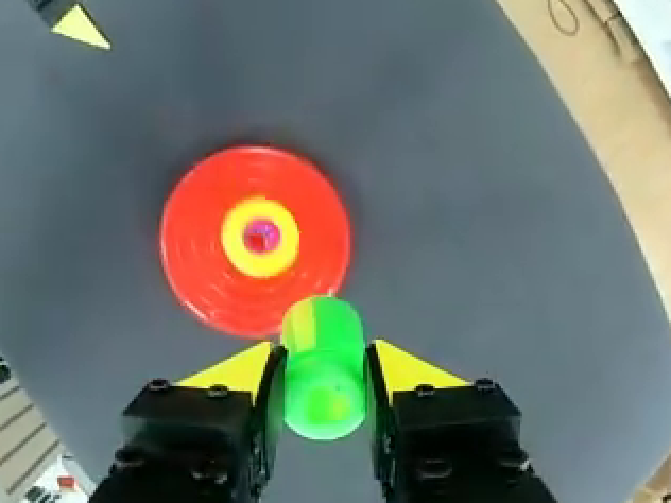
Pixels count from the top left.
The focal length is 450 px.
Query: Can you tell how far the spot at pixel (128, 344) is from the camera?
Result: 15.4 in
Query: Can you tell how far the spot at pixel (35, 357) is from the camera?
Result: 14.7 in
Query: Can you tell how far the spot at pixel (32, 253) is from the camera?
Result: 14.6 in
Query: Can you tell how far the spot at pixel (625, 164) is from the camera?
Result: 51.0 in
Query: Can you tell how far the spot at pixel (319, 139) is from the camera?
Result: 16.3 in
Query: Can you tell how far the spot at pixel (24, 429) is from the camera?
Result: 21.5 in
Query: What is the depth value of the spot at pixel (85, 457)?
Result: 15.2 in
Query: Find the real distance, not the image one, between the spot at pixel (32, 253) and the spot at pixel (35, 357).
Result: 4.2 in
